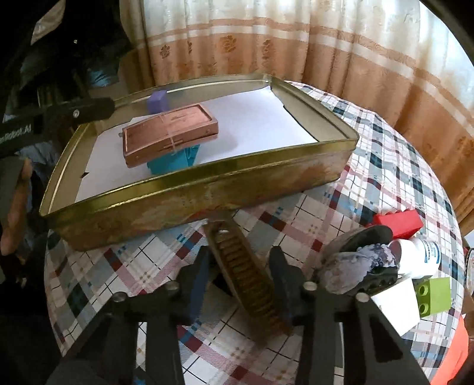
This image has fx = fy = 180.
Find the distance between the brown comb and the camera. Round it. Tell me briefly.
The brown comb sits about 10 centimeters away.
The brown comb less wide than 5.8 centimeters? True or false?
true
